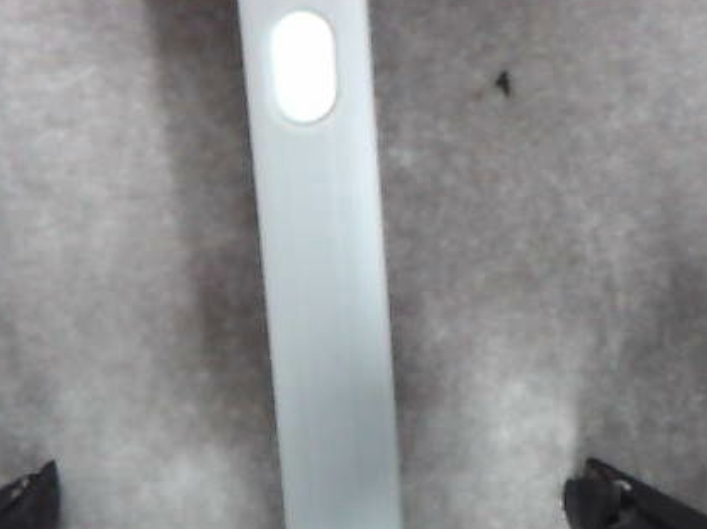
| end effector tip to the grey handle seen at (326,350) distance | 3.1 centimeters |
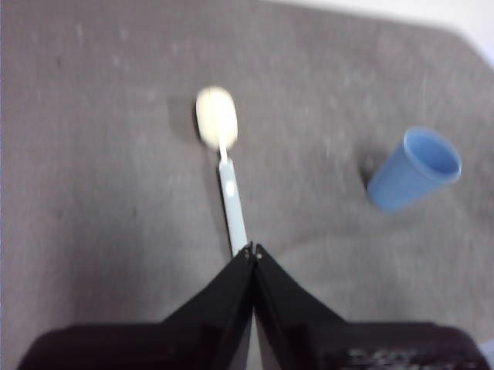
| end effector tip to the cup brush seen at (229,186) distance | 30.4 centimeters |
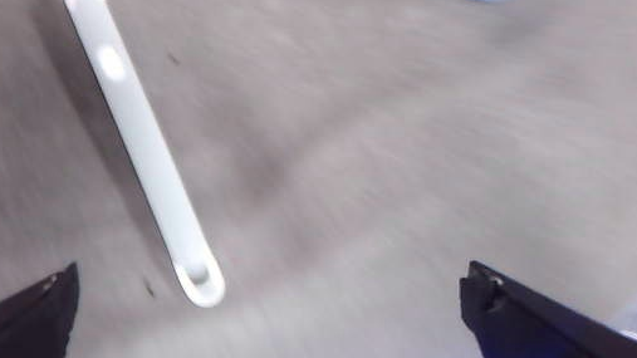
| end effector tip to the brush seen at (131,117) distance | 17.6 centimeters |
